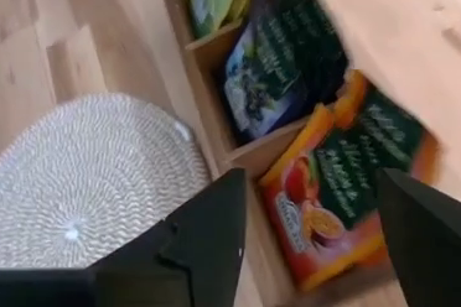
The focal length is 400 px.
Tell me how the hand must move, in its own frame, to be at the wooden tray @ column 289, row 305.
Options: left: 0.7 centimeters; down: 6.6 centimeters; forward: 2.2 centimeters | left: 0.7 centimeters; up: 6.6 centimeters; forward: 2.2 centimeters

left: 0.7 centimeters; down: 6.6 centimeters; forward: 2.2 centimeters

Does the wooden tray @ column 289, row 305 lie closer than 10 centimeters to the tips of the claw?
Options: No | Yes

Yes

